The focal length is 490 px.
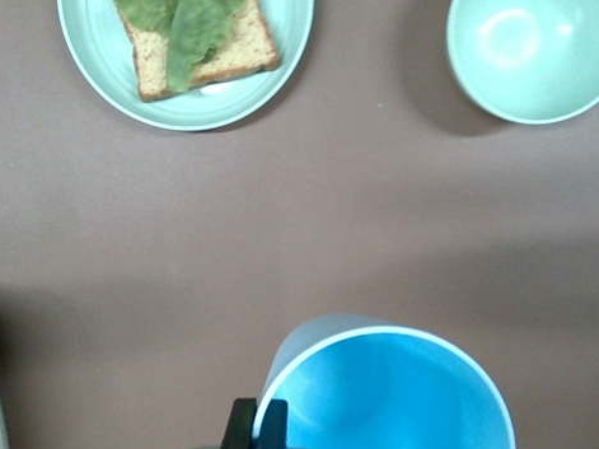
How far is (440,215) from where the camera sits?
0.432m

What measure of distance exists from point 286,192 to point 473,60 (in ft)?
0.602

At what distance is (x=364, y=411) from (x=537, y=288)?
0.292 meters

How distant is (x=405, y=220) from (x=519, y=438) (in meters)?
0.239

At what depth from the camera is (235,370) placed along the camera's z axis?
1.476 ft

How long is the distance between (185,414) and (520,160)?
14.95 inches

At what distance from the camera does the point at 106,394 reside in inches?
17.85

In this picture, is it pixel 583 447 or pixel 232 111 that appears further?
pixel 583 447

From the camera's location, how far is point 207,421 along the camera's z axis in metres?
0.456

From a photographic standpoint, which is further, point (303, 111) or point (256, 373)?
point (256, 373)

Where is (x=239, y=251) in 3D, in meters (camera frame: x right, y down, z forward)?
(-0.053, 0.024, 0.437)

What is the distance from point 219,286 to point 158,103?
16.5 cm

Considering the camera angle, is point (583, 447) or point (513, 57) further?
point (583, 447)

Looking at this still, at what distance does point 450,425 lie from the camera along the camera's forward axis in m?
0.171

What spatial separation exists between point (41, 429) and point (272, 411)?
41.9 cm

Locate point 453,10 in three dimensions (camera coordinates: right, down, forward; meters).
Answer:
(0.109, -0.151, 0.362)

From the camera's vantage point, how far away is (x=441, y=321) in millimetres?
444

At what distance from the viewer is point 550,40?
401mm

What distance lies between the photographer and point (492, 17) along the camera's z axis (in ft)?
1.315

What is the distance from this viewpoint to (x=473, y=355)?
447 mm

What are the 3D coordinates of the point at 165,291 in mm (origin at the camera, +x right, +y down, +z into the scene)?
(-121, 61, 441)
